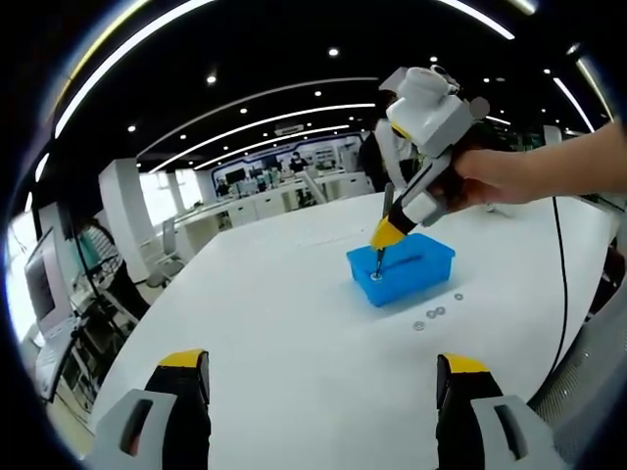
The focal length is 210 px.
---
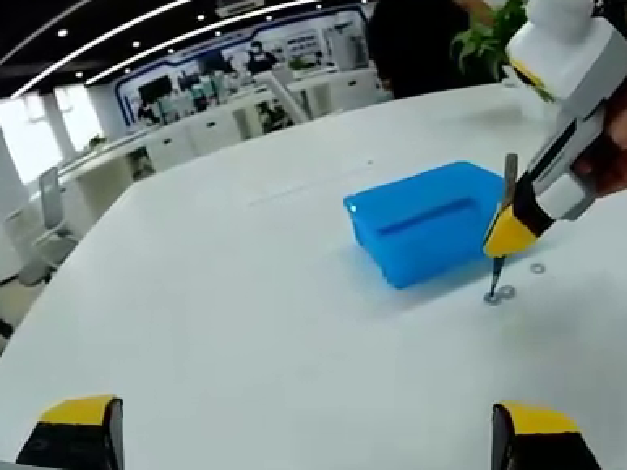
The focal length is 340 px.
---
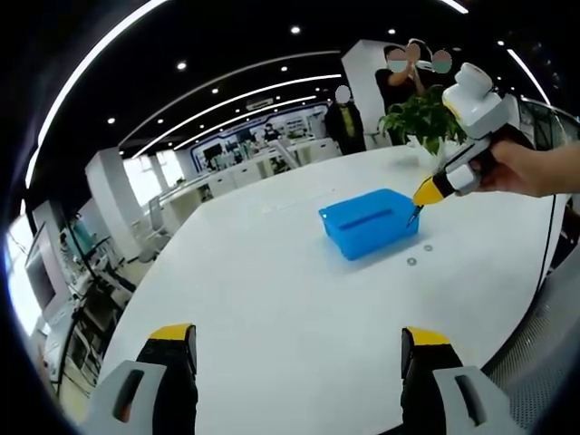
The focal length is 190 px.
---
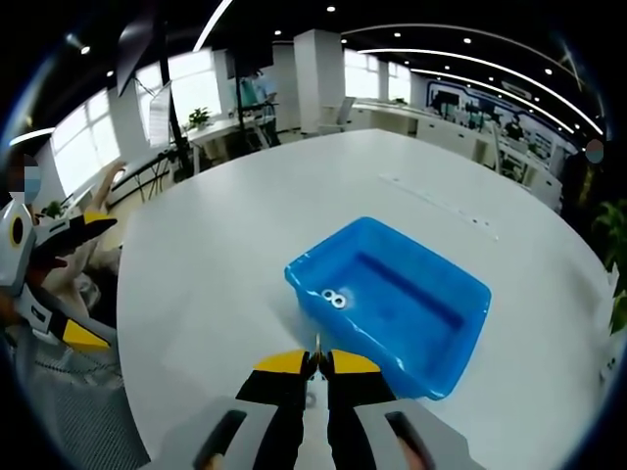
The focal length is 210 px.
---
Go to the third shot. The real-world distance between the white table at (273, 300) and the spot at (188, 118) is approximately 523.4 centimetres.
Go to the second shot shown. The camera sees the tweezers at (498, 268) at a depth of 25.2 centimetres.
